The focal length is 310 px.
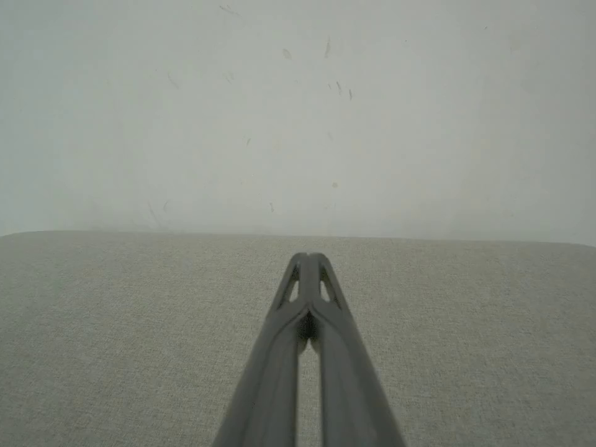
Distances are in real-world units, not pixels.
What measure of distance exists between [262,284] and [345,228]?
0.29 meters

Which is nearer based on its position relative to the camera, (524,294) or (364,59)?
(524,294)

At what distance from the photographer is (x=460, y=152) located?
496 millimetres

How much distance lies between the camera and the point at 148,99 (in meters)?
0.55

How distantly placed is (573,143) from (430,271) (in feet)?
1.13

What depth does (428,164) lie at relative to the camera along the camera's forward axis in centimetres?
51.6

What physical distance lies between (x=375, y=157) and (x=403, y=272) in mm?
240

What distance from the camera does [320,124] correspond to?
0.52 meters

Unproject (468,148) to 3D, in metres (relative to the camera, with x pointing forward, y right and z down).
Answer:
(0.491, 0.281, -0.123)

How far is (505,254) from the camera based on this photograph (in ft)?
1.29

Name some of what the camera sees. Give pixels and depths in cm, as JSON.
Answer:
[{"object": "grey-green padded table", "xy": [100, 323], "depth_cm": 31.2}]

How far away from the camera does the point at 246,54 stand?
491 millimetres

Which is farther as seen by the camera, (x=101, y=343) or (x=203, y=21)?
(x=203, y=21)

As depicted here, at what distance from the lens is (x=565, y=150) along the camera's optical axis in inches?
18.15

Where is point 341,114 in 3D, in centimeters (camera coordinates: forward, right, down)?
(50.5, 7.3, -18.1)

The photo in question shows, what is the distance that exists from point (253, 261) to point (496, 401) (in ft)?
0.95

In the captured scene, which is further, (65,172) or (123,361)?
(65,172)

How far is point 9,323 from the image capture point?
12.65 inches
